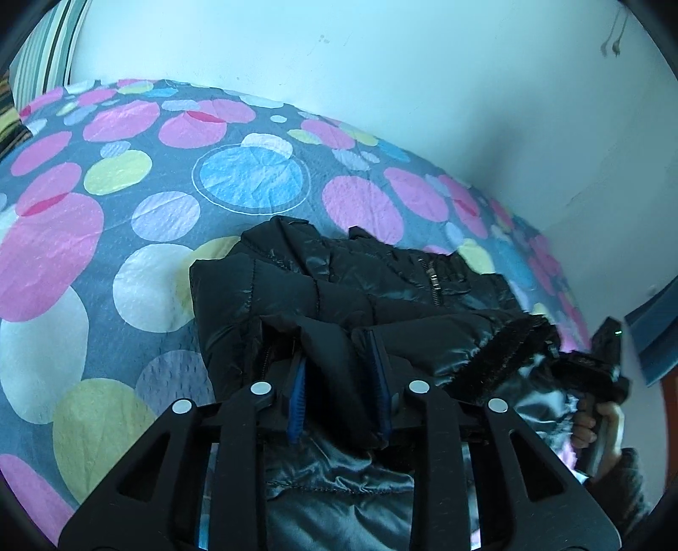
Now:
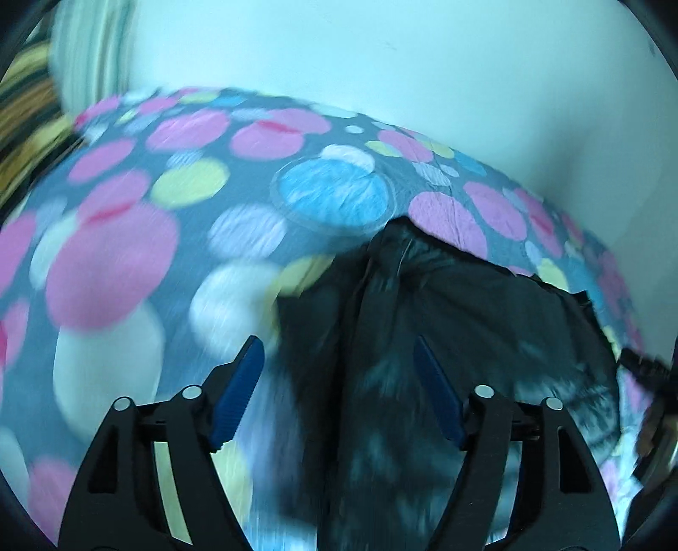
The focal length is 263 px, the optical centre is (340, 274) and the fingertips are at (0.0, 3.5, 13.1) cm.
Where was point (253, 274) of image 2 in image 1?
[168, 253]
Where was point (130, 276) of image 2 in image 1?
[60, 263]
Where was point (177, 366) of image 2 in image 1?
[100, 346]
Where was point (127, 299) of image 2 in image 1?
[58, 284]
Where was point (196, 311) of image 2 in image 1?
[117, 291]
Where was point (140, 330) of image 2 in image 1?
[68, 313]
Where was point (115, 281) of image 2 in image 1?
[48, 268]
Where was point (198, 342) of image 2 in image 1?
[118, 321]
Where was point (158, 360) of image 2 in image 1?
[83, 341]
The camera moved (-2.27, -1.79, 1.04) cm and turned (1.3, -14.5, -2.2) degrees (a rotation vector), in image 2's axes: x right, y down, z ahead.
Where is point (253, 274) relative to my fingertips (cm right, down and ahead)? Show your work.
Match in image 1: (168, 253)
Lens distortion: too large to triangulate
Depth by eye ≈ 22.2 cm
Right of the camera ≈ -7.7 cm
Down from the camera ≈ 0.0 cm
Offset = (right, down, depth) - fingertips = (-7.7, 0.0, 22.2) - (0.0, 3.5, 13.1) = (-7.7, -3.5, 9.1) cm
Between the fingers? no
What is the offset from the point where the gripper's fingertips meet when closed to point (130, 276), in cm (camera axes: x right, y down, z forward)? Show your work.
Match in image 1: (60, 263)
Lens distortion: too large to triangulate
Depth by eye ≈ 18.1 cm
Right of the camera ≈ -19.0 cm
Down from the camera ≈ 0.2 cm
Offset = (right, down, depth) - fingertips = (-19.0, 0.2, 18.1) - (0.0, 3.5, 13.1) = (-19.0, -3.3, 5.0) cm
Between the fingers? no
